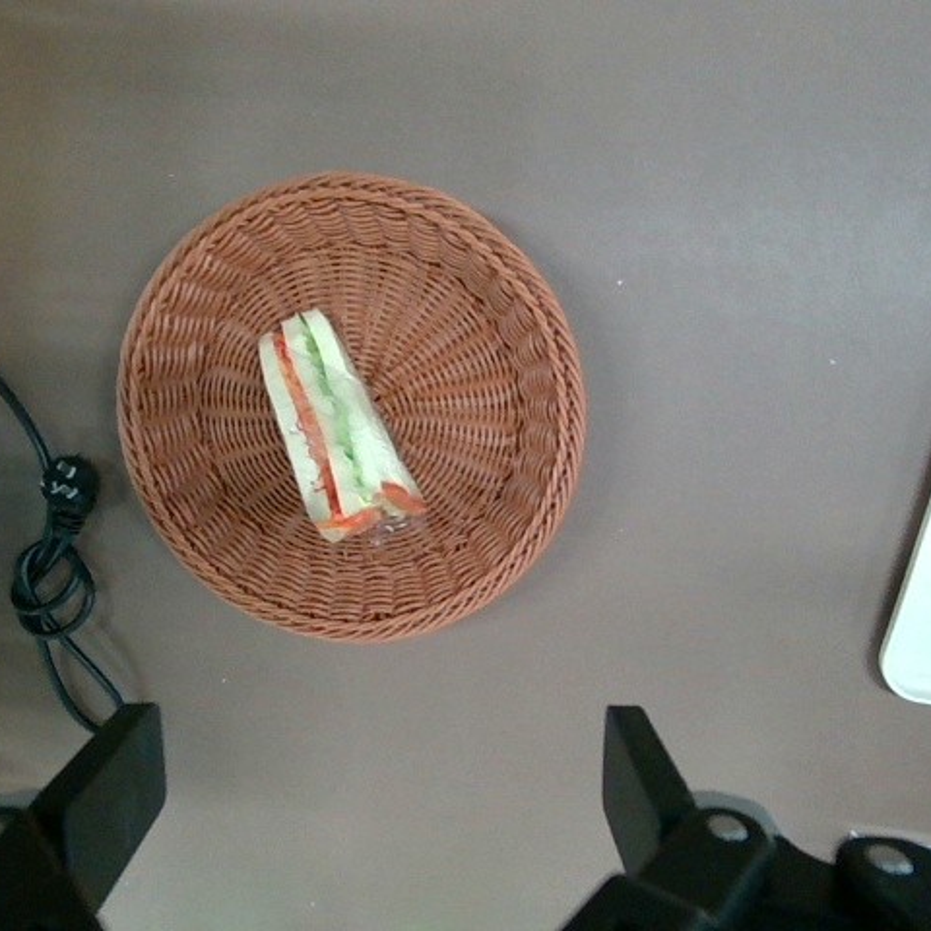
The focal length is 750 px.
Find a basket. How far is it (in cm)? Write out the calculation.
Pixel: (450, 324)
Edges: (119, 406), (584, 406)
Apparent size = 584 − 119 = 465 px
True size ≈ 29.3 cm
Distance = focal length × true size ÷ apparent size = 750 × 29.3 ÷ 465 = 47.3 cm
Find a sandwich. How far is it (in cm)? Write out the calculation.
Pixel: (355, 485)
Edges: (288, 451), (373, 406)
Apparent size = √((373 − 288)² + (451 − 406)²) = 96 px
True size ≈ 5.6 cm
Distance = focal length × true size ÷ apparent size = 750 × 5.6 ÷ 96 = 43.8 cm
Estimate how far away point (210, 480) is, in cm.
52.6
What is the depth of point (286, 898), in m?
0.62
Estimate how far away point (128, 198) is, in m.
0.50
